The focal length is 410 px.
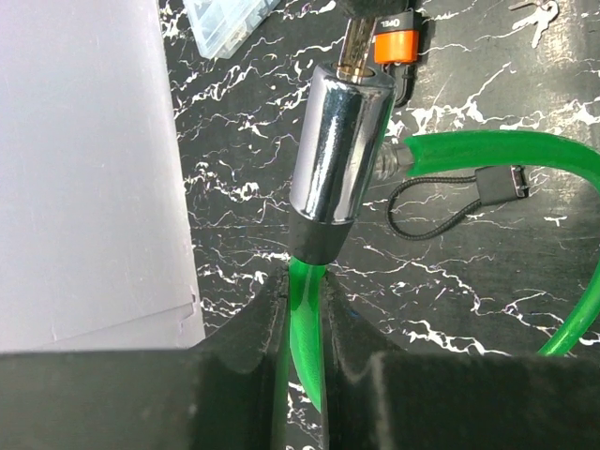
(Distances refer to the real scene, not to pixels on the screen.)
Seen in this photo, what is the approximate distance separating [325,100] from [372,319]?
1.316 ft

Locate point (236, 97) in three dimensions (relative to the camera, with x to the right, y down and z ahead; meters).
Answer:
(-0.090, -0.181, 0.583)

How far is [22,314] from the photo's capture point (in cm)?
56.6

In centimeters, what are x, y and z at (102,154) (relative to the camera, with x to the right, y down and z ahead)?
(-31.3, -11.2, 65.0)

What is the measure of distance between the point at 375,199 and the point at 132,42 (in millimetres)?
522

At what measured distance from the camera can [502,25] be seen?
331 millimetres

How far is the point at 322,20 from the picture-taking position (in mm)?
460

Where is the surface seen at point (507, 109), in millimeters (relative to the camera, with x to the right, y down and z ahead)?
(176, -98, 337)

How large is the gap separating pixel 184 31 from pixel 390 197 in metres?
0.456

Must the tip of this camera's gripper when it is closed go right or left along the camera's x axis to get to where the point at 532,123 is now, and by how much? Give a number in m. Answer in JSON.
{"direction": "right", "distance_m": 0.189}

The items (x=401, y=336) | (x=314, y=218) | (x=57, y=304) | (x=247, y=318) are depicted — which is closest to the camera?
(x=247, y=318)

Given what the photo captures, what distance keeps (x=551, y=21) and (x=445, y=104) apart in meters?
0.100

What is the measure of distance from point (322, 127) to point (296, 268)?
49 millimetres

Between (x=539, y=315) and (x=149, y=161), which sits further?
(x=149, y=161)

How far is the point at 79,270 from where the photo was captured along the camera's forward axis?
61.9cm

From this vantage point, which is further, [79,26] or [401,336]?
[79,26]

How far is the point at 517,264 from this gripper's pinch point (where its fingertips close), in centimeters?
27.4

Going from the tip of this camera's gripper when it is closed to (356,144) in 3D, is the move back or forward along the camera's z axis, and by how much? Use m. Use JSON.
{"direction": "back", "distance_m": 0.046}

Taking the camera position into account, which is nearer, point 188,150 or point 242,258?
point 242,258

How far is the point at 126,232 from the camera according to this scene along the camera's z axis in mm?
671

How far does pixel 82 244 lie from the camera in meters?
0.623

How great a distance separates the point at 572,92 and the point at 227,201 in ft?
1.523

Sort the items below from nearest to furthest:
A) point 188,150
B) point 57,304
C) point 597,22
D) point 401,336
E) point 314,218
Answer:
point 314,218
point 597,22
point 401,336
point 57,304
point 188,150

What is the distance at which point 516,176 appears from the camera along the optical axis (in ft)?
1.063

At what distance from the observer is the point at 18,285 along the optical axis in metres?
0.564

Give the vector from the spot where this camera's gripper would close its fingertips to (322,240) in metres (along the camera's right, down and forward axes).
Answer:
(0.005, -0.015, -0.029)

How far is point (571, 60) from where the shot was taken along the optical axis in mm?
301
